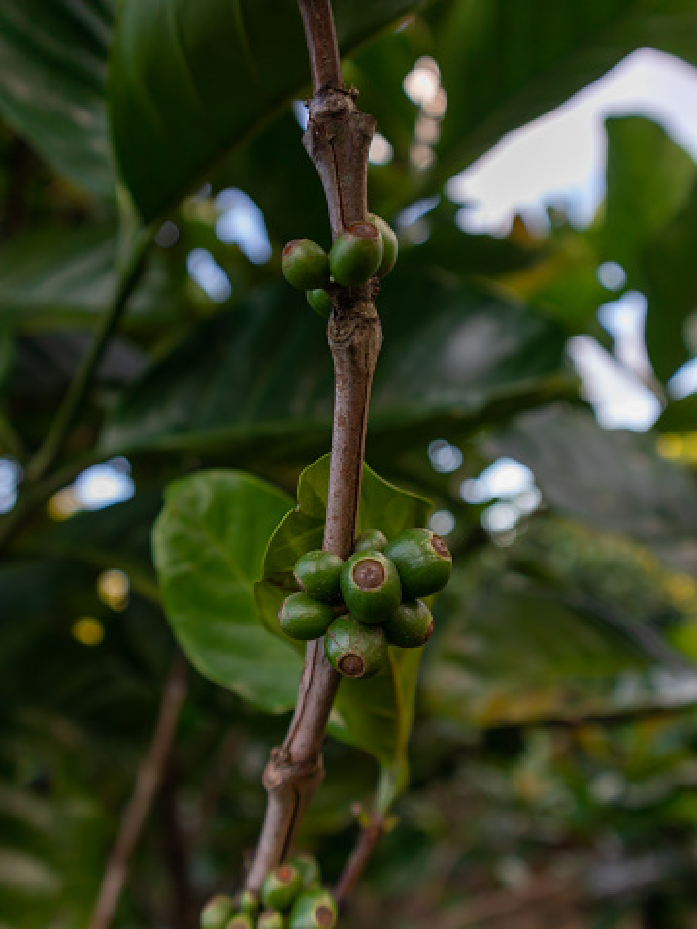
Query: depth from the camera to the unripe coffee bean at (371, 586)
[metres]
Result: 0.199 metres.
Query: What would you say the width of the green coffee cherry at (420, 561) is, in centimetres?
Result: 1.3 centimetres.
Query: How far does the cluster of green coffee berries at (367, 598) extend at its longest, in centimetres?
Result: 3.3 centimetres.
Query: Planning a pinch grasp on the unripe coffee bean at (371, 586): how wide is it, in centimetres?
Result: 1.3 centimetres.
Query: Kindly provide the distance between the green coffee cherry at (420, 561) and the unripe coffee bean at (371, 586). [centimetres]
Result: 1.3 centimetres.
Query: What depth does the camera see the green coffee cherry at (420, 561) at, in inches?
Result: 8.2 inches.
